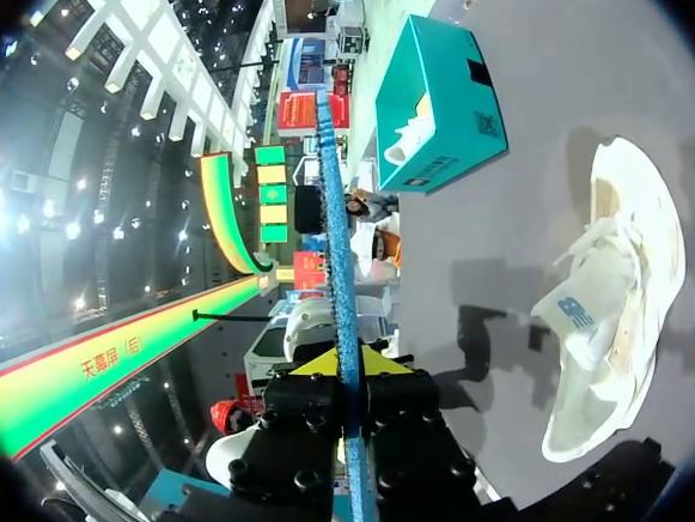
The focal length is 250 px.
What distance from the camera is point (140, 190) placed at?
391.9cm

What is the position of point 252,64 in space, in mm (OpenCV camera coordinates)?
(-3159, -6467, 6066)

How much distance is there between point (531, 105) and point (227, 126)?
837.1 cm

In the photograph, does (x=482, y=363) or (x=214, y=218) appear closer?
(x=482, y=363)

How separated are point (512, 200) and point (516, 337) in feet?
0.71

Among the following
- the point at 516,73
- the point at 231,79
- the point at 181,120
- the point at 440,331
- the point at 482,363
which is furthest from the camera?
the point at 231,79

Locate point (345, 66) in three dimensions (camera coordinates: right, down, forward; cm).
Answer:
(-9.2, -555.5, 570.5)

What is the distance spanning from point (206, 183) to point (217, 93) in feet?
9.20

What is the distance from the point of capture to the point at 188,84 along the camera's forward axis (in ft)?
14.03

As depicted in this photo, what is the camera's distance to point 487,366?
39.3cm

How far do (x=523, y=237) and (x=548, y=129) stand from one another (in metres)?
0.17

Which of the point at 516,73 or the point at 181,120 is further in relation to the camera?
the point at 181,120

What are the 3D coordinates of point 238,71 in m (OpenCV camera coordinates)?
(-3.594, -6.161, 5.995)

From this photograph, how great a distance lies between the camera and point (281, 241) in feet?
23.83

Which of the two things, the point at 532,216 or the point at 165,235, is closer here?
the point at 532,216

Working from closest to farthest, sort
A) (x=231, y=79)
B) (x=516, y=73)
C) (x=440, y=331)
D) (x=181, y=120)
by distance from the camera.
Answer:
(x=516, y=73) < (x=440, y=331) < (x=181, y=120) < (x=231, y=79)

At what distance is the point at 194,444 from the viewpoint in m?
4.94

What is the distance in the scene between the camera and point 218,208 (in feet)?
21.10

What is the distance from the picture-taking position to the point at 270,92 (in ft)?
22.34

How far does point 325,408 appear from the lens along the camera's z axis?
66mm

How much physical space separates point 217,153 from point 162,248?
2943 millimetres

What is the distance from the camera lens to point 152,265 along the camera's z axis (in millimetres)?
4548

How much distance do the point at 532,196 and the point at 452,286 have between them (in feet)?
0.99
